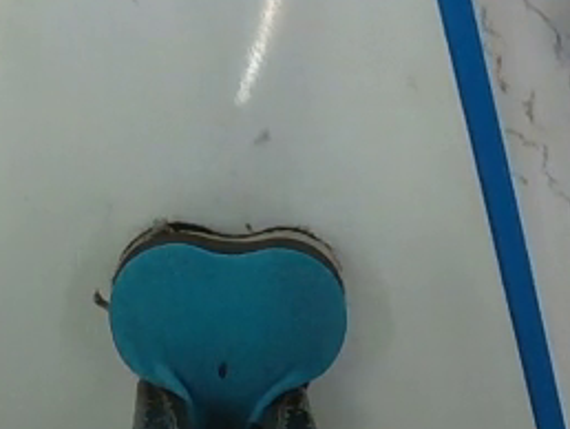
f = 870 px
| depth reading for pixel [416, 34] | 15 centimeters |
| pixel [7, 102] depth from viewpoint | 14 centimeters |
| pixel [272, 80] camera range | 15 centimeters |
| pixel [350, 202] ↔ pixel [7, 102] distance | 6 centimeters |
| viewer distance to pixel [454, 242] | 16 centimeters |
